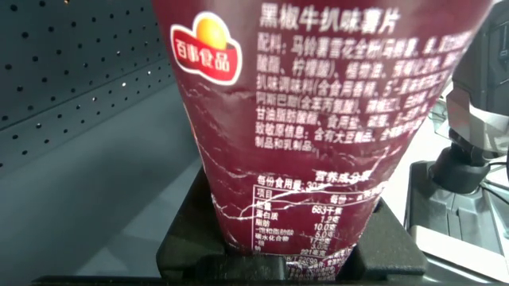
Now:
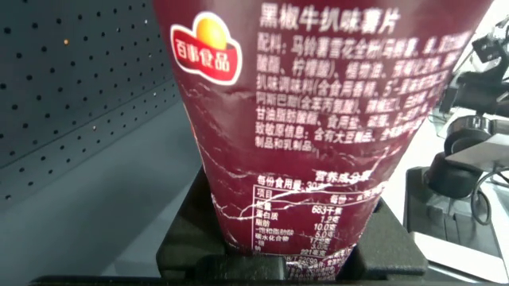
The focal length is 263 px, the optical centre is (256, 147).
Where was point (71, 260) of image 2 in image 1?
[67, 235]
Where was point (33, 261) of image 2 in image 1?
[26, 234]
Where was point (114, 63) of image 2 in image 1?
[118, 28]
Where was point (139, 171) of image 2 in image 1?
[140, 146]
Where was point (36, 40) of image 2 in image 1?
out of view
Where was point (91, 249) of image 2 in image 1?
[88, 224]
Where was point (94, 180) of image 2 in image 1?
[92, 153]
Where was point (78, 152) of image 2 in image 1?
[76, 123]
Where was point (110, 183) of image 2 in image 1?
[110, 157]
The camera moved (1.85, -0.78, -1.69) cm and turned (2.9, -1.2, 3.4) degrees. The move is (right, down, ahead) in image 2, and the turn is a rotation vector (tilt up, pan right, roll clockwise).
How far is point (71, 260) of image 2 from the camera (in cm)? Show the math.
Same point in image 1: (67, 235)
Lens distortion: small
Without the rotation = (67, 235) rotated by (-2.9, 1.2, -3.4) degrees = (78, 260)
Parallax in x = 78 - 71 = 7 px, too small to triangulate
Depth ≈ 27.0 cm
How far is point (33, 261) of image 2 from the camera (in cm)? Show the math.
Same point in image 1: (26, 234)
Lens distortion: small
Without the rotation = (26, 234) rotated by (-2.9, 1.2, -3.4) degrees = (37, 261)
Parallax in x = 37 - 33 = 4 px, too small to triangulate
Depth ≈ 26.3 cm
